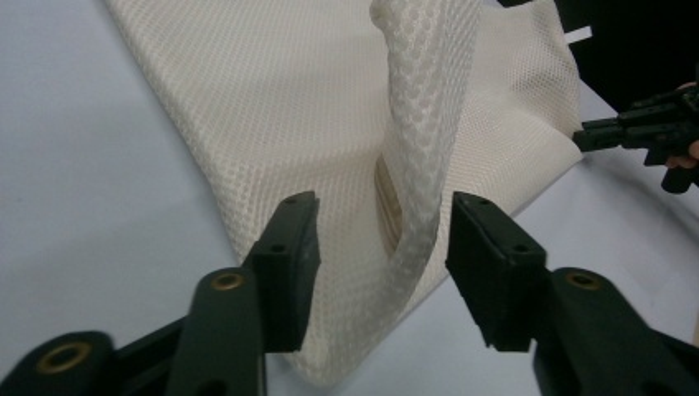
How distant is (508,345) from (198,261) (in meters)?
0.122

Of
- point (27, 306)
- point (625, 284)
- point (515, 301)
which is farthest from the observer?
point (625, 284)

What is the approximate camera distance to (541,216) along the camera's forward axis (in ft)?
0.938

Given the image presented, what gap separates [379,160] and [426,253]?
120 millimetres

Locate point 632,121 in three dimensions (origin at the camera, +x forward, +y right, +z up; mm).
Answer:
(346, 276, 75)

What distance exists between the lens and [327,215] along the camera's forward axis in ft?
0.599

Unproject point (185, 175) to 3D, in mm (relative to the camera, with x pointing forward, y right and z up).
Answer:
(167, -77, 11)

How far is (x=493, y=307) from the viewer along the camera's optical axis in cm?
7.7

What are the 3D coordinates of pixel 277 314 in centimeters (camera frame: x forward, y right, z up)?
(7.6, -1.5, -2.5)

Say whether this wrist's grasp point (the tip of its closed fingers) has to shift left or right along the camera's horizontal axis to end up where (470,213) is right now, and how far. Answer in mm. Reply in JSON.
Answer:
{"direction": "right", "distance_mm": 21}

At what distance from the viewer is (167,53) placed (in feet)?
0.635

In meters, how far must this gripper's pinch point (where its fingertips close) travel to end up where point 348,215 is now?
0.075

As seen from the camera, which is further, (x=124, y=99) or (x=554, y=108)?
(x=554, y=108)

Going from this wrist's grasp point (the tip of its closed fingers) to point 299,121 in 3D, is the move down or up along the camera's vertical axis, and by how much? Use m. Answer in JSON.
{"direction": "up", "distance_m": 0.052}

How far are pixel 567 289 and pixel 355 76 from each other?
0.220m

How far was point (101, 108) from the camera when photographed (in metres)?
0.165

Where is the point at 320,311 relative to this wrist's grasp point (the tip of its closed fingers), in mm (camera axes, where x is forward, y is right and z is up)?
(33, -21, -39)

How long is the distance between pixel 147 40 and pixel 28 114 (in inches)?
2.77

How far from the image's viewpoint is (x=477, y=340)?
0.626ft

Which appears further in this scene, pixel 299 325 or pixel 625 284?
pixel 625 284

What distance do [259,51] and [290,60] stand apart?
2.1 centimetres

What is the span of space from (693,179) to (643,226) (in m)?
0.073

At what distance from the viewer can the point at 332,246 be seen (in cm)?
17.4

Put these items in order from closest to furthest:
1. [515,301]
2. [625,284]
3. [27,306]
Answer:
[515,301]
[27,306]
[625,284]

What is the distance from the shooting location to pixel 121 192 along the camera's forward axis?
0.490 feet

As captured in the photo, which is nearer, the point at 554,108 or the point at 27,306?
the point at 27,306

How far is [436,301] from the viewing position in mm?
192
